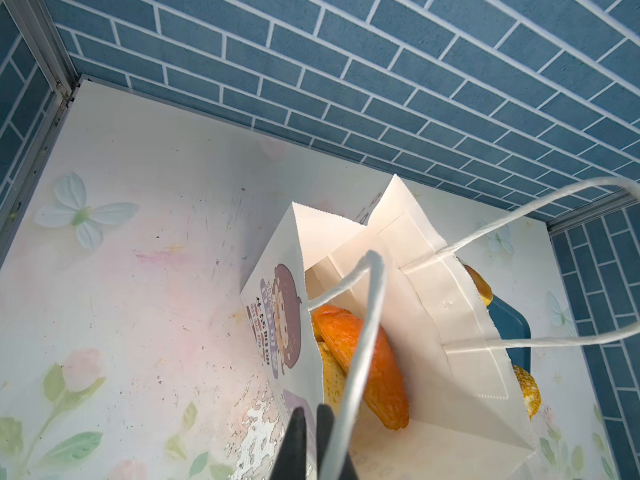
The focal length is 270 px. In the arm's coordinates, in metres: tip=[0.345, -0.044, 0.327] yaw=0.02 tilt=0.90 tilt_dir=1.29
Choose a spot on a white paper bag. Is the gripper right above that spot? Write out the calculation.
White paper bag: pixel (465, 437)
Going straight down, the gripper lands at: (225, 388)
Error right in the image ≈ 0.167 m
Error up in the image ≈ -0.030 m
Image right, in the arm's axes = (cos(yaw), sin(yaw)) = (cos(0.02), sin(0.02)) = (1.000, 0.020)
Image up, in the arm's axes = (-sin(yaw), cos(yaw)) = (-0.020, 1.000)
Move = error right * image right + error up * image up = 0.167 * (1.000, 0.020) + (-0.030) * (-0.020, 1.000) = (0.168, -0.027) m
Goal = tip + move = (0.345, -0.044) + (0.168, -0.027) = (0.513, -0.071) m
Length of the move = sqrt(0.168^2 + (-0.027)^2) = 0.170 m
Lined up (within 0.02 m)? 0.170 >= 0.02, so no
